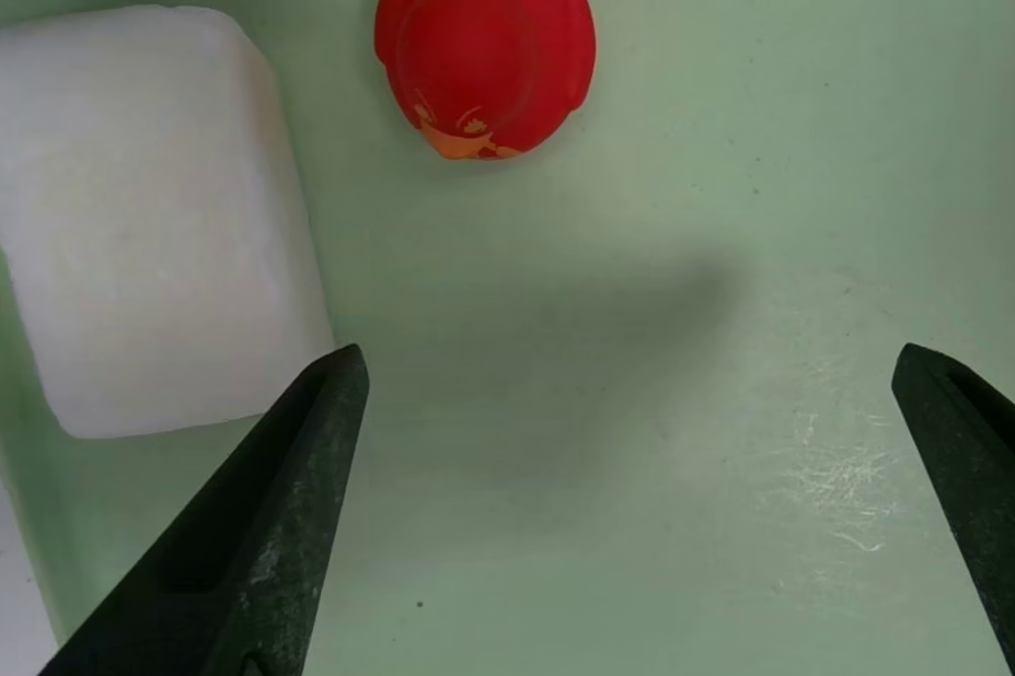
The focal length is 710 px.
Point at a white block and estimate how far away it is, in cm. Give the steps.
Pixel: (124, 124)
Opposite edges: (5, 251), (297, 181)
Size in the image = √((297 − 5)² + (251 − 181)²) = 300 px
Physical size ≈ 6.0 cm
Depth = focal length × physical size ÷ size in the image = 710 × 6.0 ÷ 300 = 14.2 cm
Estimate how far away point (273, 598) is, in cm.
8.1
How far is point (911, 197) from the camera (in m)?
0.171
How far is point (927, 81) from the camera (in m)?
0.166
